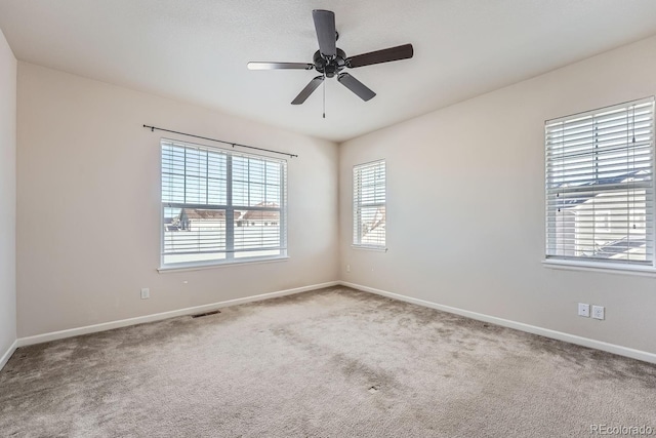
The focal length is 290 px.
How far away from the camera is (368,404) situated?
183 centimetres

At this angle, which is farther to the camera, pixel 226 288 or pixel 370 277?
pixel 370 277

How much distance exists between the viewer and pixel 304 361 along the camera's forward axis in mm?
2404

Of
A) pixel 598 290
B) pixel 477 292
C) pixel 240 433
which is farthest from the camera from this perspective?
pixel 477 292

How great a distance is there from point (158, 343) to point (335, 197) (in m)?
3.48

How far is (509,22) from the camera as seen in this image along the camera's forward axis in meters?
2.14

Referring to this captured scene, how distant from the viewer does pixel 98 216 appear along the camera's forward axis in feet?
10.0

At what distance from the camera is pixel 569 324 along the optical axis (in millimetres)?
2744

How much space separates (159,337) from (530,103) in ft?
14.7

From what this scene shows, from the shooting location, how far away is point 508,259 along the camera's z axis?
316cm

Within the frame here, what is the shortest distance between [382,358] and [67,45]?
12.5ft

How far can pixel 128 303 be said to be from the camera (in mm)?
3215

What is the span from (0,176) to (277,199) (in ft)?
9.54

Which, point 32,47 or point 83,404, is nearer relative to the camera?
point 83,404

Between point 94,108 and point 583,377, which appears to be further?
point 94,108

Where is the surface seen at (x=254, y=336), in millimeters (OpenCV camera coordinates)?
(-746, 1200, 2920)

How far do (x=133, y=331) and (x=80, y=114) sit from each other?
233 centimetres

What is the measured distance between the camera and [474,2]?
1968mm

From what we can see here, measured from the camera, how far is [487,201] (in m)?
3.34

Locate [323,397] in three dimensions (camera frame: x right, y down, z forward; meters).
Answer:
(-0.03, 1.18, 1.90)

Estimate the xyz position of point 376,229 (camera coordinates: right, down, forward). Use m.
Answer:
(0.80, 0.17, 4.70)

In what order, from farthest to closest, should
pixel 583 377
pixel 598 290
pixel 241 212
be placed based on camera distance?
pixel 241 212, pixel 598 290, pixel 583 377

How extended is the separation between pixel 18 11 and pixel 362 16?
2464 millimetres
